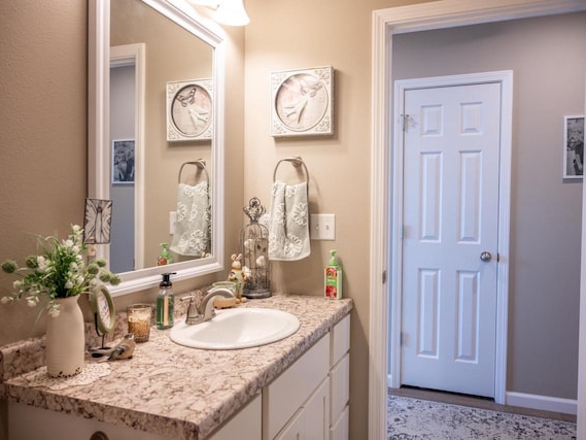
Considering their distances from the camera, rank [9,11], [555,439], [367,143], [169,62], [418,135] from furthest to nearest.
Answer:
[418,135] > [555,439] > [367,143] > [169,62] > [9,11]

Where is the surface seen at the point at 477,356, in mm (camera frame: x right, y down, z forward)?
(1259, 928, 2725)

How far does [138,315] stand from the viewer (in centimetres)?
125

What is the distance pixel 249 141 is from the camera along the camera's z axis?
2.06 meters

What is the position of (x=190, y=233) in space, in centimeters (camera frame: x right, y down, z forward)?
(-42, 5, 167)

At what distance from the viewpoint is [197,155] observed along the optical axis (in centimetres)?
172

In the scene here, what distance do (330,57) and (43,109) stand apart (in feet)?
4.16

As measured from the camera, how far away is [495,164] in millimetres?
2623

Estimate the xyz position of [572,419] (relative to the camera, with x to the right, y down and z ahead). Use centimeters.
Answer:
(172, 123, 244)

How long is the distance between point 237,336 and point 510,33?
2518mm

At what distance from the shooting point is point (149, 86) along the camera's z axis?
1.44m

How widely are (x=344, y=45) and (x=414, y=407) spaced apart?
2237mm

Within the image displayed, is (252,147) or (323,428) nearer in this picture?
(323,428)

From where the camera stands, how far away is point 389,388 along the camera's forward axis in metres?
2.91

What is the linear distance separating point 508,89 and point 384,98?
126 centimetres

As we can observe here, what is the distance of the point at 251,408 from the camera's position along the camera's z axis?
1.01 m

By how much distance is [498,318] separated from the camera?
2636 millimetres

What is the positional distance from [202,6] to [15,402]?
1537 mm

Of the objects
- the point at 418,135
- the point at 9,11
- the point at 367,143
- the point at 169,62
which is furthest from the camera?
the point at 418,135

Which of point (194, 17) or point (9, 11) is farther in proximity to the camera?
point (194, 17)

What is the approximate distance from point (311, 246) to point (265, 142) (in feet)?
1.87

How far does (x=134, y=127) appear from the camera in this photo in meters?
1.37

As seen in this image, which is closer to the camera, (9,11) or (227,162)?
(9,11)
